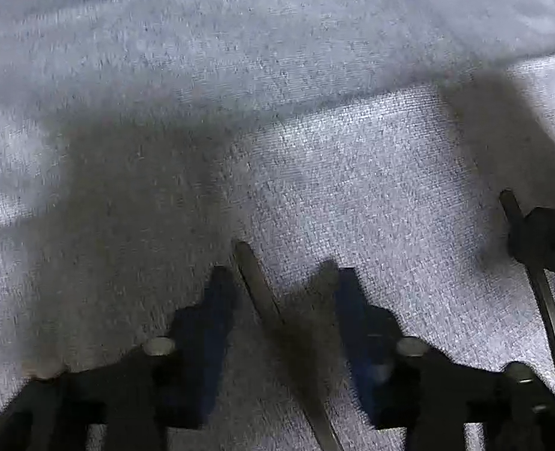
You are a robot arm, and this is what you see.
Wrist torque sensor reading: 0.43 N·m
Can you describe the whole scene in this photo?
The camera looks at a grey, cloth-like surface with soft shadows across it. A thin dark stick-like object lies near the bottom centre, and another thin dark piece with a black part attached is at the right edge. Blurry black parts of the gripper show along the bottom.
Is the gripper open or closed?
The gripper looks open.
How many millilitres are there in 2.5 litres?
2,500 millilitres
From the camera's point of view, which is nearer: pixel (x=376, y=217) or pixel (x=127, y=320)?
Pixel (x=127, y=320)
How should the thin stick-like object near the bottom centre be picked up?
Gently, gripping across its narrow width.
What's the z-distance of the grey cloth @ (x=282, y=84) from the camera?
0.156m
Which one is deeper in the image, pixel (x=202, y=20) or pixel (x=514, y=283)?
Pixel (x=202, y=20)
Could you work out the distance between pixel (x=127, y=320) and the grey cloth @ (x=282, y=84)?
0.117m
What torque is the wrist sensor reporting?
0.43 N·m
